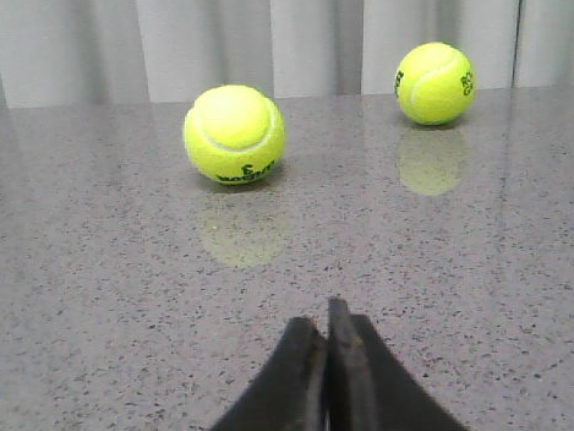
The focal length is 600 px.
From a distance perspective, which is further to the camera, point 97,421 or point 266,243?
point 266,243

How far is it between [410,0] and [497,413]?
0.484 m

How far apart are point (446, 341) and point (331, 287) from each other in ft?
0.225

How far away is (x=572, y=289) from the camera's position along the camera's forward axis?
0.277 meters

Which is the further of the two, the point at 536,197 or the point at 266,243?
the point at 536,197

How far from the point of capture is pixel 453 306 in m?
0.274

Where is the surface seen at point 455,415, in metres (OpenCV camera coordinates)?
(0.061, 0.072, 0.213)

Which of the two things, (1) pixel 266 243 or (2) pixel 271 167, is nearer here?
(1) pixel 266 243

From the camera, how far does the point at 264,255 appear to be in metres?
0.338

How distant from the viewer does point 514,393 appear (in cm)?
21.9

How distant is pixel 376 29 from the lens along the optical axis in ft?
2.015

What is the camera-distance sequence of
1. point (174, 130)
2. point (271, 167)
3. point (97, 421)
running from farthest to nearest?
point (174, 130) > point (271, 167) > point (97, 421)

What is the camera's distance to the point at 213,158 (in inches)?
16.07

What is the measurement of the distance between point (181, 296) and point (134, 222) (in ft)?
0.357

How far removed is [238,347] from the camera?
262 mm

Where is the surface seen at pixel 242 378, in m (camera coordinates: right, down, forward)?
(-0.018, 0.066, 0.243)

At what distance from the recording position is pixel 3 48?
655mm

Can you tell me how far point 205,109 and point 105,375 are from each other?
21.0 centimetres

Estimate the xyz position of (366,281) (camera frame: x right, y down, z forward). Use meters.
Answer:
(0.041, 0.033, 0.303)

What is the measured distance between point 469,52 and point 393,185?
276mm

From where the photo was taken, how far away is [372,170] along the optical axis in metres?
0.443

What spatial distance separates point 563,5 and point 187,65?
0.390 meters

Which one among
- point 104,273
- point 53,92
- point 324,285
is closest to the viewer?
point 324,285
